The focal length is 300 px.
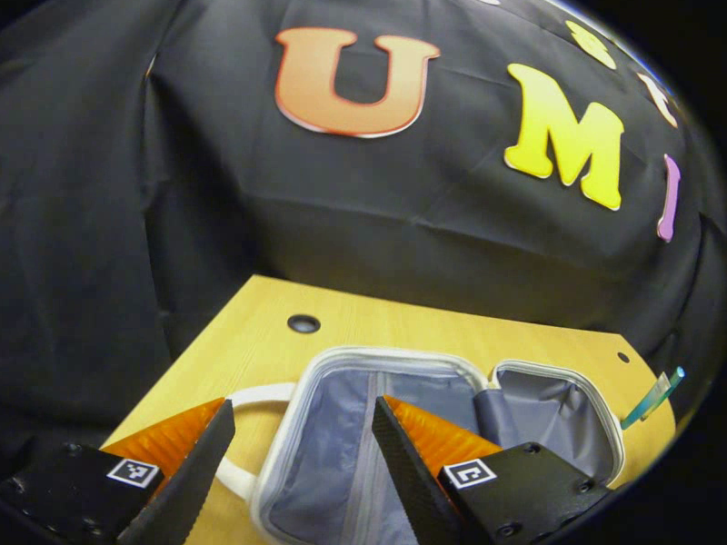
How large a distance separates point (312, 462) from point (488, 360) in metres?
0.357

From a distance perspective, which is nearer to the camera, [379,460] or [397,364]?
[379,460]

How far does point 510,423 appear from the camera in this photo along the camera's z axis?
0.211m

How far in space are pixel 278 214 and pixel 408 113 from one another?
0.307 meters

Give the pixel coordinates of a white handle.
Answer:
(238, 480)

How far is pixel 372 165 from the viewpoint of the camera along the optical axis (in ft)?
1.482

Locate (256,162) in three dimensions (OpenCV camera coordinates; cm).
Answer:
(-17.5, -21.8, 43.7)

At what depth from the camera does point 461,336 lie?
47.8cm

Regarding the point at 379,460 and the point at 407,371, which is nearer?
the point at 379,460

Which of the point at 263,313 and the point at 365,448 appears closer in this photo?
the point at 365,448

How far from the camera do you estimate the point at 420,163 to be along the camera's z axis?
452mm

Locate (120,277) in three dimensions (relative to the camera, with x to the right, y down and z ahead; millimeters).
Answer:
(-449, 7, 397)

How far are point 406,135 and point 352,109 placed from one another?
10.4 centimetres

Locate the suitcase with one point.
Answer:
(369, 504)

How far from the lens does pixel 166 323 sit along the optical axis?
0.498 metres

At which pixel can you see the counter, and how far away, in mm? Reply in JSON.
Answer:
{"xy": [242, 359], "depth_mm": 301}

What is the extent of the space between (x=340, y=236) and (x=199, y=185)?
0.284 m

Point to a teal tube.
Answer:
[652,400]

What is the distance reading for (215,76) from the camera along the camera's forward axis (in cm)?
35.7

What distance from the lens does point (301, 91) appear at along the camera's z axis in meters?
0.394

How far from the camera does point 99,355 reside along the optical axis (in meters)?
0.378
